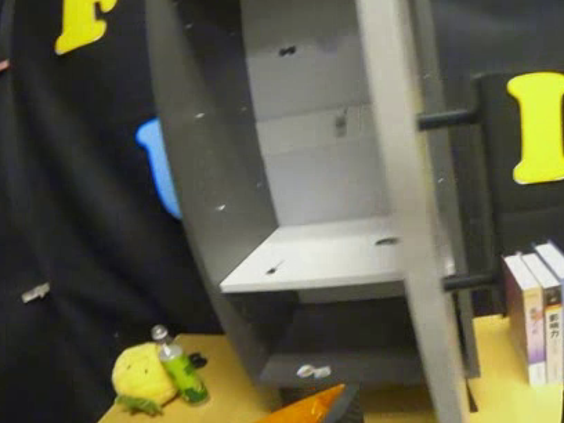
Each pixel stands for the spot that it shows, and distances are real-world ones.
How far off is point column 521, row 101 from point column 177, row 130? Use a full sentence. The distance from point column 177, row 130 to point column 521, row 101 is 78.6 cm.
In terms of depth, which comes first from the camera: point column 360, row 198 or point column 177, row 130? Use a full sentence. Of point column 360, row 198 and point column 177, row 130, the lower depth value goes to point column 177, row 130.
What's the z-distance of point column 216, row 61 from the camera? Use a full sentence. Measured from the camera, point column 216, row 61 is 71.4 cm away.
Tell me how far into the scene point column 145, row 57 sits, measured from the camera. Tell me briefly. The depth at point column 145, row 57 is 97.9 cm.
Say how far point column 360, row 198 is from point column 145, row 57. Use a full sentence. The straight-line distance between point column 360, row 198 and point column 145, row 57 is 62.6 cm.
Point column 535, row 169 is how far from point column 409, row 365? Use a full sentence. The Euclidean distance from point column 409, row 365 to point column 535, row 169 measures 67.7 cm.
